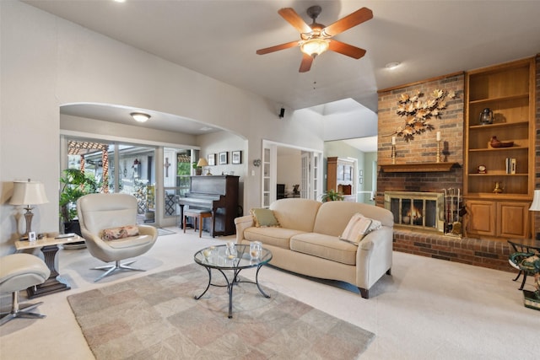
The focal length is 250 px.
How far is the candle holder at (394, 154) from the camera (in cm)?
480.9
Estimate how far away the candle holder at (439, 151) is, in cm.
430.1
